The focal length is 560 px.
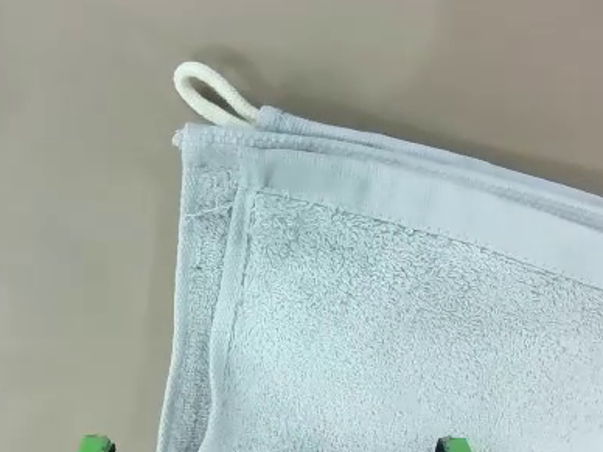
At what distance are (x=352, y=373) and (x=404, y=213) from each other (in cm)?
6.2

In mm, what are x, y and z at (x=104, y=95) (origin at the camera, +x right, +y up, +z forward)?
(-75, 51, 203)

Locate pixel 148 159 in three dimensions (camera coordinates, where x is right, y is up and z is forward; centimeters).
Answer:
(-5.8, 2.6, 20.7)

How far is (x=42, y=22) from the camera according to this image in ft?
0.654

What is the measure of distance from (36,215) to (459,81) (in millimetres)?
176

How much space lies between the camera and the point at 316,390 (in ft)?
0.661

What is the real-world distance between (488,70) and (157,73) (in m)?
0.117

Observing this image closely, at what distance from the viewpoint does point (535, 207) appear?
6.77 inches

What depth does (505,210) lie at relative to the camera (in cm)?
17.3

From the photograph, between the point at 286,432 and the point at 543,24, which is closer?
the point at 543,24

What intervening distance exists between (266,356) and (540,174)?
0.118m

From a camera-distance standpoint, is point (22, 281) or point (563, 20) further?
point (22, 281)

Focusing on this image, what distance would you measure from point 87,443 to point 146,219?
0.372ft

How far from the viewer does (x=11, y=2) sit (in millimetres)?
199

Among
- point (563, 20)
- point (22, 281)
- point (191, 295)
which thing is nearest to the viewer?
point (563, 20)

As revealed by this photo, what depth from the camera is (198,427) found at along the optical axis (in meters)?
0.208

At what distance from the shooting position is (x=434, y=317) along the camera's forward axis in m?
0.186

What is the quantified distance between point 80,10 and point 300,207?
0.116 metres

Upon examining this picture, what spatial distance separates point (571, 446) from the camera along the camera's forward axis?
0.189 meters

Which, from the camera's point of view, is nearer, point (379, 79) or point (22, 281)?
point (379, 79)

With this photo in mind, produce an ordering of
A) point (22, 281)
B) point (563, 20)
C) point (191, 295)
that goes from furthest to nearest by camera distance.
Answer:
point (22, 281)
point (191, 295)
point (563, 20)

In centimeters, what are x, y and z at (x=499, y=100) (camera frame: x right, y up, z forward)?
(6.7, 4.4, 18.1)

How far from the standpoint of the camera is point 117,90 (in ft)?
0.662
